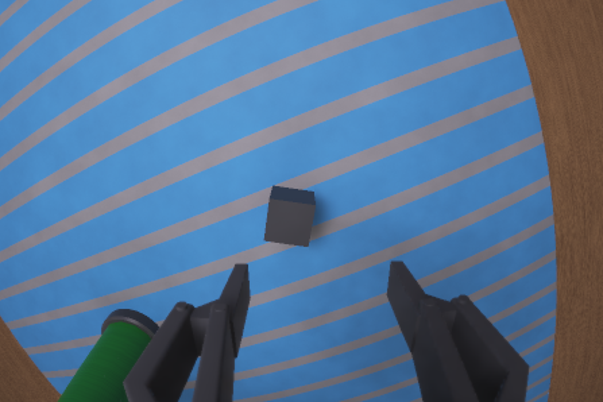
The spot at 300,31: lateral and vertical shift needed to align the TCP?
left by 8mm; up by 145mm
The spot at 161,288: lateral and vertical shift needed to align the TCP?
left by 171mm; down by 131mm
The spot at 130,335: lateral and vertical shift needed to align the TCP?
left by 208mm; down by 179mm
